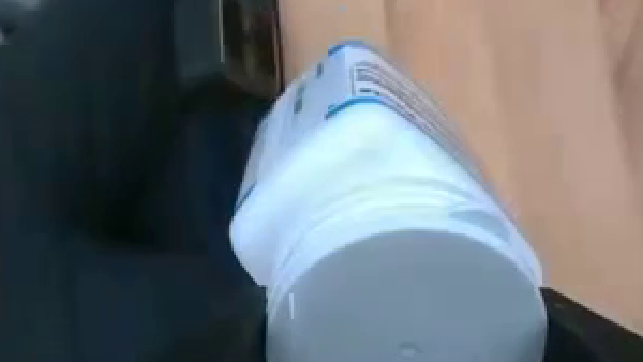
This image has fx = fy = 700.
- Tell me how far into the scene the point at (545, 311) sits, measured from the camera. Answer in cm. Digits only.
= 9.3
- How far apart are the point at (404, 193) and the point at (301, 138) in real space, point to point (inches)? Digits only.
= 1.1
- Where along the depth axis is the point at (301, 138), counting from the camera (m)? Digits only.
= 0.114
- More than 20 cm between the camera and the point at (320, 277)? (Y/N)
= N
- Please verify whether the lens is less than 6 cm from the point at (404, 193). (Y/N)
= N
